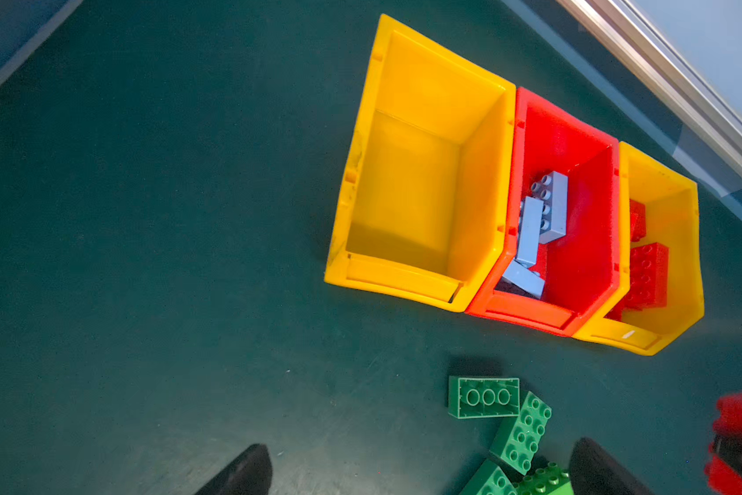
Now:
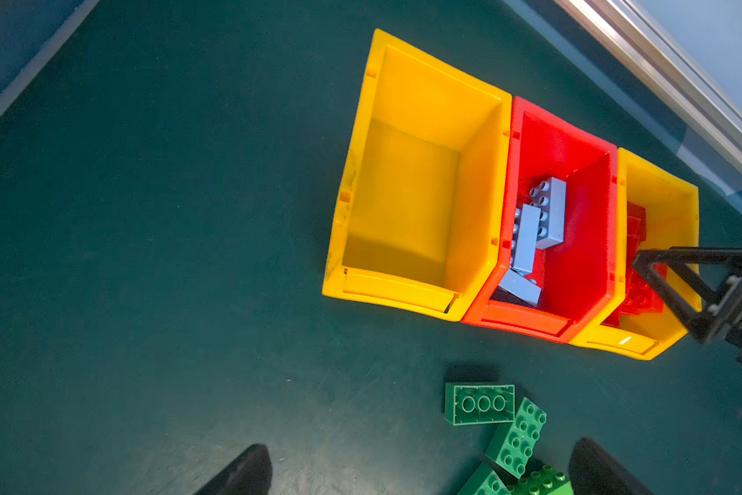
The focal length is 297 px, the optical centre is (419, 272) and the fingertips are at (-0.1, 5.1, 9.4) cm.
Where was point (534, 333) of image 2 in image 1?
[538, 325]
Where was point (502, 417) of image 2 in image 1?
[506, 411]
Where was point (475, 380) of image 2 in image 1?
[479, 374]
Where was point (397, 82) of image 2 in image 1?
[401, 70]
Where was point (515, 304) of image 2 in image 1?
[519, 295]
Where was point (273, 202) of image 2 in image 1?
[274, 189]
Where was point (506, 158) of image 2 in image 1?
[511, 147]
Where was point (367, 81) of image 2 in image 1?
[373, 64]
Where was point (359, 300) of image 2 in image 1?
[362, 288]
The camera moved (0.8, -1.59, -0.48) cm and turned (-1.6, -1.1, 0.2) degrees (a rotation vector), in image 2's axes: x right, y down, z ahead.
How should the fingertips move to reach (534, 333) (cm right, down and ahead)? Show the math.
Match in image 1: (538, 325)
Lens distortion: small, but non-square pixels can throw off triangulation
Depth: about 28.9 cm
Right of the camera: about 11.2 cm
Down from the camera: about 5.5 cm
From the fingertips = (right, down, depth) - fingertips = (11.2, 5.5, 28.9) - (-0.1, 5.1, 9.4) = (11.3, 0.4, 19.5) cm
Between the fingers? no
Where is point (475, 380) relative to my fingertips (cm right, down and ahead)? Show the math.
Match in image 1: (479, 374)
Lens distortion: small
With the camera's turn undone = (479, 374) rotated by (1.6, 1.1, -0.2) degrees = (485, 365)
Disparity in y = 365 - 380 = -15 px
Pixels from centre = 365 - 272 = 93 px
Depth = (focal length * move down - pixels from centre * move ahead) / disparity = (297 * (-1.59) - 93 * (-0.48)) / (-15) = (-472.23 - (-44.64)) / (-15) = -427.59 / (-15) = 28.5 cm
Right of the camera: about 5.4 cm
Down from the camera: about 9.7 cm
From the fingertips = (right, down, depth) - fingertips = (5.4, 9.7, 28.5) - (-0.1, 5.1, 9.4) = (5.5, 4.6, 19.1) cm
Between the fingers? no
